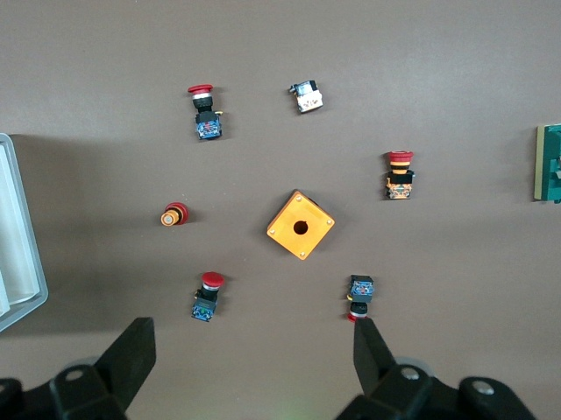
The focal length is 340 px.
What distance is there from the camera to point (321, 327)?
0.609 m

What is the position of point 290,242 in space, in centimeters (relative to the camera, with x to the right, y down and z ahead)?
(1.1, 4.3, 51.0)

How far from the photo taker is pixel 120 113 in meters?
0.529

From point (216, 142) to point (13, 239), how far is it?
0.353 meters

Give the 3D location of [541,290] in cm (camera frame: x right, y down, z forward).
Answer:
(46.0, 13.6, 60.0)

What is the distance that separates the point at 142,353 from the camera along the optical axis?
138 millimetres

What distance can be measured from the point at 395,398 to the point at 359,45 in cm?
52.8

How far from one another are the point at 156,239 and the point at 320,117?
336 millimetres

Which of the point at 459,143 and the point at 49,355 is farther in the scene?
the point at 49,355

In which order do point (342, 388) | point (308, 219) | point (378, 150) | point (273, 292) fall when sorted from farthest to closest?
point (342, 388)
point (273, 292)
point (378, 150)
point (308, 219)

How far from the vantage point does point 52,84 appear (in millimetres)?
519

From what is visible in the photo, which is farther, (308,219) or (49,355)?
(49,355)

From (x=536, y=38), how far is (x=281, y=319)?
1.990 feet

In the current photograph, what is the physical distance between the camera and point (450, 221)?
22.53 inches

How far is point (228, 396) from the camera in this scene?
0.636 meters

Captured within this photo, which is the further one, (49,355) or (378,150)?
(49,355)

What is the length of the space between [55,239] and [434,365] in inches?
27.96

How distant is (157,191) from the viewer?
55.4 cm

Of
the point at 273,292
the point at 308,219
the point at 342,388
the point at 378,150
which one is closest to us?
the point at 308,219

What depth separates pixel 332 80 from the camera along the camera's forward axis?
0.524m

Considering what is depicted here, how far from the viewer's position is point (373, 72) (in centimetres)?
52.3

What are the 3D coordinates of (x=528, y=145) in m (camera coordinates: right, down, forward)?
(0.399, -0.111, 0.549)

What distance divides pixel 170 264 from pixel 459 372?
1.862 feet
